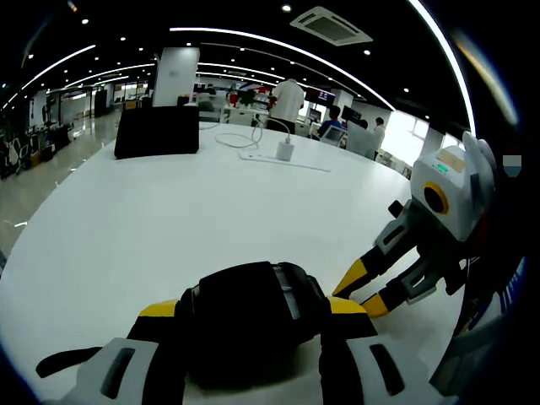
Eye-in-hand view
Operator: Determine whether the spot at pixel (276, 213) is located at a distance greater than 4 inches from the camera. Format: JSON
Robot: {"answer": true}
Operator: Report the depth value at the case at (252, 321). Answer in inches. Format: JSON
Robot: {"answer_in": 2.3}
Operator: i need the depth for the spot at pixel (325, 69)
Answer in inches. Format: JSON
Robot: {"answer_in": 146.4}
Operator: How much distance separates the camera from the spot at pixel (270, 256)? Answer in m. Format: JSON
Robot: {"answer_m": 0.203}
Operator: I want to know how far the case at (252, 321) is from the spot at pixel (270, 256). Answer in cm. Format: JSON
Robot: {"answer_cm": 14.5}
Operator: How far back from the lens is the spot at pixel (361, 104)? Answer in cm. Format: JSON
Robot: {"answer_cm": 522.5}
